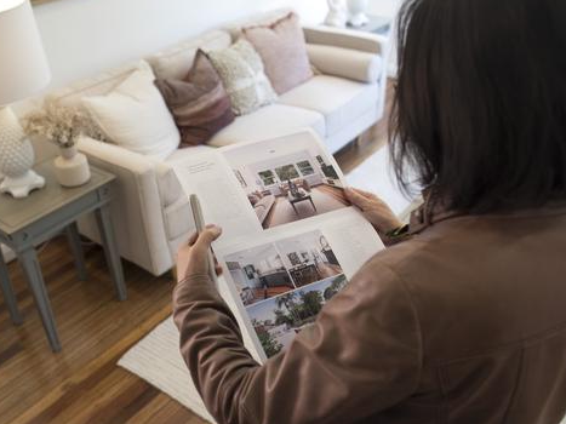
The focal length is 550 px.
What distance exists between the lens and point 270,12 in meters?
3.39

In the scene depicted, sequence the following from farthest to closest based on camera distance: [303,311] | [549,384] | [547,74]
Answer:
[303,311] → [549,384] → [547,74]

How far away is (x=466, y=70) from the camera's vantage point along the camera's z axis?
0.58 metres

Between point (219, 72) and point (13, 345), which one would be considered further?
point (219, 72)

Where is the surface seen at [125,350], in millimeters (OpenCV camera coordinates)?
(-591, 521, 2034)

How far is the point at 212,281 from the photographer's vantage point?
94 cm

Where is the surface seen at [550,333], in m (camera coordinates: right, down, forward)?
(0.29, 0.13, 0.63)

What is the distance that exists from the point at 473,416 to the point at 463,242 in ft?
0.70

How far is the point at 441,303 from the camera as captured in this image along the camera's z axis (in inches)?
23.0

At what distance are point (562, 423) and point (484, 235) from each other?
1.48m

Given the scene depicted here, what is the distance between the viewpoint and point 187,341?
2.69 ft

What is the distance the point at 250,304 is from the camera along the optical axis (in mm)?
999

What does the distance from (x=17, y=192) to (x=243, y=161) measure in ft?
3.60

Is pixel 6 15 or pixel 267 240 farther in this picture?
pixel 6 15

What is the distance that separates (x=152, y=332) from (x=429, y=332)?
1.70 m

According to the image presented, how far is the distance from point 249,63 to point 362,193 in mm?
1880

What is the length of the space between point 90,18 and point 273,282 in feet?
6.56

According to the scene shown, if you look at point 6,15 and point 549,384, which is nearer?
point 549,384

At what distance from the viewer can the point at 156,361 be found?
1989 mm

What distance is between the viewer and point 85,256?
2.54m

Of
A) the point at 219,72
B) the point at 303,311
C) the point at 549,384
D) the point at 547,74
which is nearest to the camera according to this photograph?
the point at 547,74

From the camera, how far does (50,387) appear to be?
1892 mm

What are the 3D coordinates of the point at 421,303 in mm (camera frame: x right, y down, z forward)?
(143, 95, 585)
